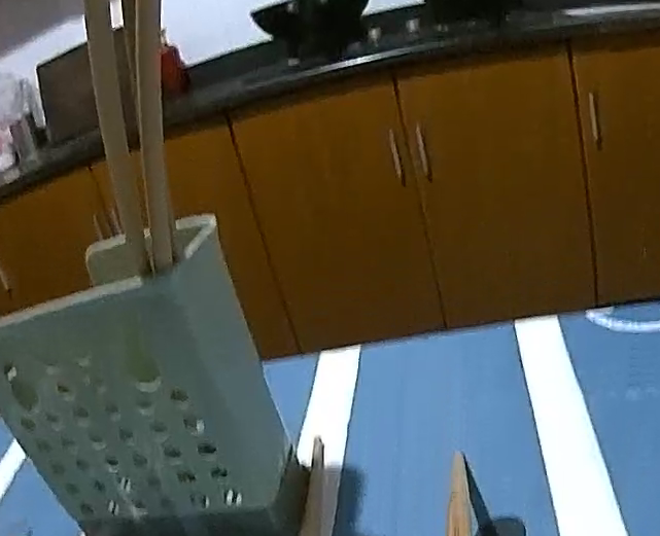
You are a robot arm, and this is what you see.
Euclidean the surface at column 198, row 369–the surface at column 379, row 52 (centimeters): 123
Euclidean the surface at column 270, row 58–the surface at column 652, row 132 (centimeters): 114
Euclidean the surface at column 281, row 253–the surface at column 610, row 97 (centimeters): 84
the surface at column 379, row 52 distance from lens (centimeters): 135
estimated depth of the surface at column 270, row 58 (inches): 75
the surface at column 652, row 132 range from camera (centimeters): 129
